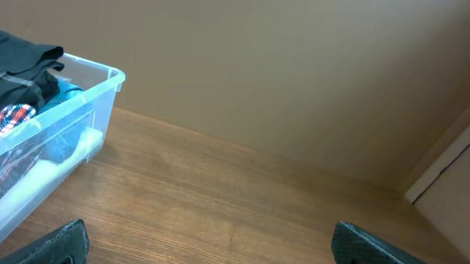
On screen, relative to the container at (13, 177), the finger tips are lower.
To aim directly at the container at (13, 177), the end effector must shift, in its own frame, down.
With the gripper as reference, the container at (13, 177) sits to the left.
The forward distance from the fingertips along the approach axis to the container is 5.2 in.
